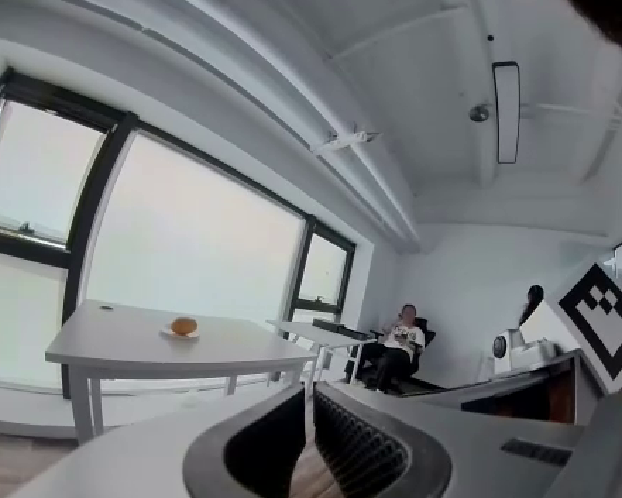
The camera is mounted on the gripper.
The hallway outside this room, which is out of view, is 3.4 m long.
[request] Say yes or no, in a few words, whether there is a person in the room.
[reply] Yes, there is a person.
[request] whats closer to the camera the point at (408, 265) or the white table located at (129, 344)
[reply] Comparing the point at (408, 265) and the white table located at (129, 344), the smaller distance from the camera belongs to the white table located at (129, 344).
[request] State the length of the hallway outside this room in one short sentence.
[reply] The hallway outside this room is 3.4 m long.
[request] The point at (131, 318) to the white table located at (129, 344), how far?
[reply] The segment joining the point at (131, 318) and the white table located at (129, 344) has a length of 0.28m.
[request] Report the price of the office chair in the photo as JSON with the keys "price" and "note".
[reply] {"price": null, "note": "The chair's price can't be told from the photo."}
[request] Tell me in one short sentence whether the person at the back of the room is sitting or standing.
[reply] The person is sitting in a chair.
[request] Tell me which of the point at (158, 148) and the point at (326, 301) is more distant from the lens.
[reply] For the point at (158, 148) versus the point at (326, 301), the deeper object is the point at (326, 301).
